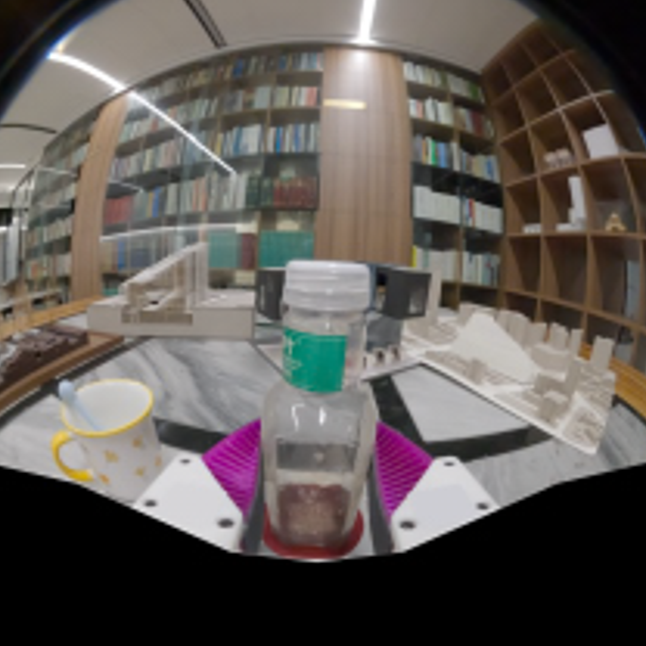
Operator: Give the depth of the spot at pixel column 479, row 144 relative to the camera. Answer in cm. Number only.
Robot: 189
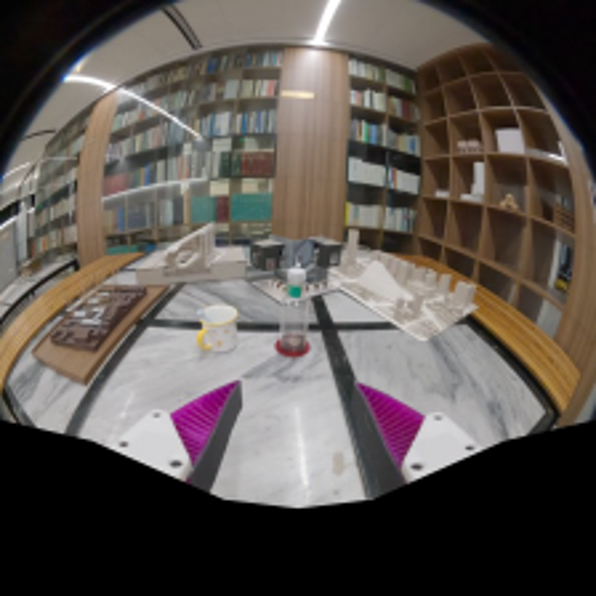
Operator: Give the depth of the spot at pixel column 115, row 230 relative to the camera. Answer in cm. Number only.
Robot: 213
